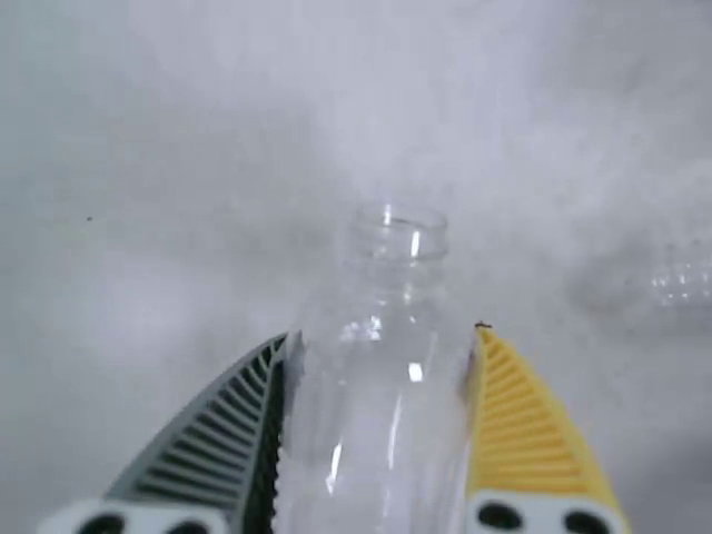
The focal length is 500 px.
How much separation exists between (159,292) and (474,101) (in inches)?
4.01

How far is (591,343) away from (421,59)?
9.6 cm

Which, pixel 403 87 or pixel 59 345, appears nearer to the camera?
pixel 403 87

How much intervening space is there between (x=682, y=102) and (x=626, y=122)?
0.047 ft

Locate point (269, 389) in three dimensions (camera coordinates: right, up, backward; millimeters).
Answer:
(-18, -25, -103)

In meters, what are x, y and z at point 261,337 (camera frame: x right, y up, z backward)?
(-0.028, -0.021, -0.151)

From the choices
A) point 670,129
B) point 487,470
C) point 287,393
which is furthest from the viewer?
point 670,129

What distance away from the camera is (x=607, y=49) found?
0.409 ft

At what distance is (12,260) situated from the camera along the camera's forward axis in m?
0.143

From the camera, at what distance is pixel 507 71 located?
126 mm

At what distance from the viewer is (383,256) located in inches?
5.47

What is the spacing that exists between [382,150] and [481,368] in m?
0.061

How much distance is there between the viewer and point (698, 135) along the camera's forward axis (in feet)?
0.431

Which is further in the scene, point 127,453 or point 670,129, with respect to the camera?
point 127,453

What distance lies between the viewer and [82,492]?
171mm

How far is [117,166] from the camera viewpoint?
5.29 inches

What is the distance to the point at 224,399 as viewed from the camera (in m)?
0.098
